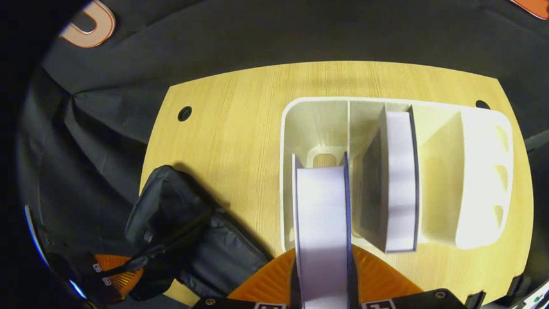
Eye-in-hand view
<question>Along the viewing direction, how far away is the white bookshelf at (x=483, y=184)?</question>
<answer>17.9 cm</answer>
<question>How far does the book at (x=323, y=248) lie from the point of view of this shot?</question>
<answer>11.9 cm</answer>
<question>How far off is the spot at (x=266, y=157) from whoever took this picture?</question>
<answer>46.3 cm</answer>
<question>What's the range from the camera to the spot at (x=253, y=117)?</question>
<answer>50.6 cm</answer>
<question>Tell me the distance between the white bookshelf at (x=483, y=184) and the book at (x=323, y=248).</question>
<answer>27.4 cm</answer>
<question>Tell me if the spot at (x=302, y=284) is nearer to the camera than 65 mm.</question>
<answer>nope</answer>
